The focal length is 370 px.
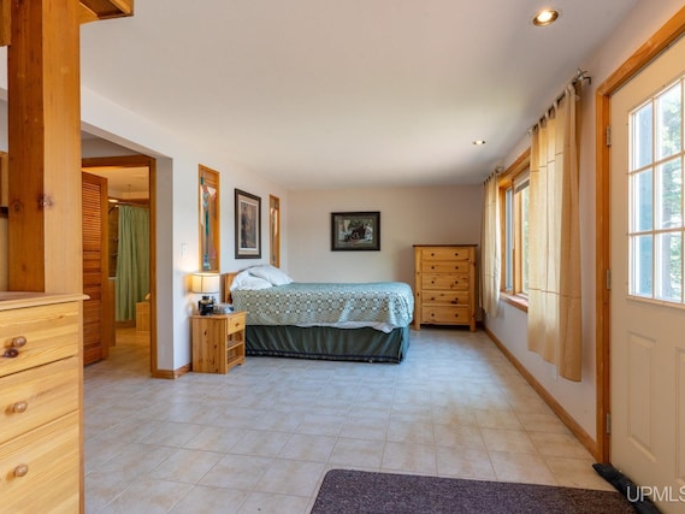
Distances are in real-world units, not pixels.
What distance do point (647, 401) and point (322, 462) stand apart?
1.62 metres

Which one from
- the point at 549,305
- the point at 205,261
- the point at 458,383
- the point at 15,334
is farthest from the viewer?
the point at 205,261

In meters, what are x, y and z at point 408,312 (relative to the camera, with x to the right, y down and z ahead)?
(0.74, 0.62, 4.06)

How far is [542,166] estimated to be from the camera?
2682 millimetres

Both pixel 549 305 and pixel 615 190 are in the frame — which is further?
pixel 549 305

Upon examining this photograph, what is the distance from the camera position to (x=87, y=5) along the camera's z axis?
1.54 meters

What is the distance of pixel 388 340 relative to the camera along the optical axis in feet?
13.1

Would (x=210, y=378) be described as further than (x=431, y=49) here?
Yes

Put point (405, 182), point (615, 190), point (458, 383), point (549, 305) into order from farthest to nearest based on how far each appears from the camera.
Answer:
point (405, 182) → point (458, 383) → point (549, 305) → point (615, 190)

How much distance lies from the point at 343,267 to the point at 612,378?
4.85 meters

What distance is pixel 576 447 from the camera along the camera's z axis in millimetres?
2134

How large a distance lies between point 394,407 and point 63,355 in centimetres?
218

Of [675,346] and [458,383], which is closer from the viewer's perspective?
[675,346]

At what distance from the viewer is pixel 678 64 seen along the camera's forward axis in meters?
1.41

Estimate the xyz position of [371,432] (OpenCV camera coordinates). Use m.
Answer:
(0.19, 1.14, 2.37)

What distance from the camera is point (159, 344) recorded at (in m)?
3.55

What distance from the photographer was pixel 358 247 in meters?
6.44

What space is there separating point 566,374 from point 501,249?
2.71 m

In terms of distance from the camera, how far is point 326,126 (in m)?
3.29

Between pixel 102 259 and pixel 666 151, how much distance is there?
16.6 ft

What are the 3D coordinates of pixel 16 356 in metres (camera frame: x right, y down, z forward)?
(-0.97, 0.30, 1.11)

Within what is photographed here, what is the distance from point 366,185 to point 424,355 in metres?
3.06

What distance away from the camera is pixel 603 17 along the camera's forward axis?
174cm
